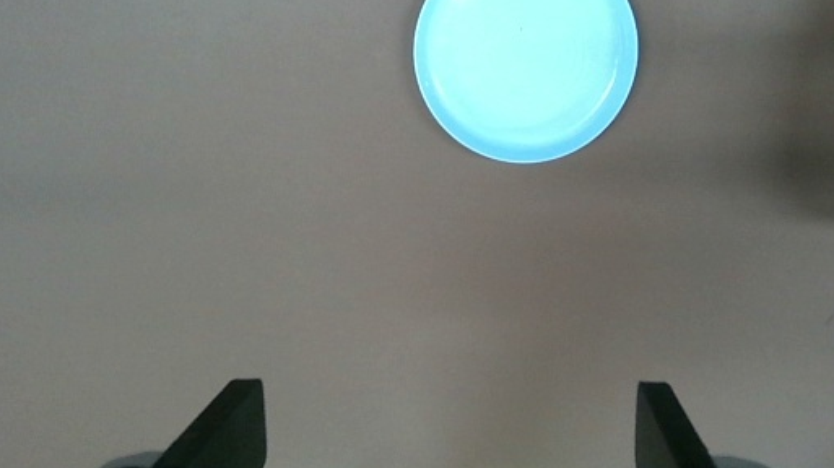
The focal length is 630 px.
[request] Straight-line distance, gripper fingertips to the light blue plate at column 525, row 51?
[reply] Estimated at 0.411 m.
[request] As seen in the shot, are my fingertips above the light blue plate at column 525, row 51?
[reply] No.
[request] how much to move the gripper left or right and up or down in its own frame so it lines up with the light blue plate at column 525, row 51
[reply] You'd move 0.041 m right and 0.138 m up.
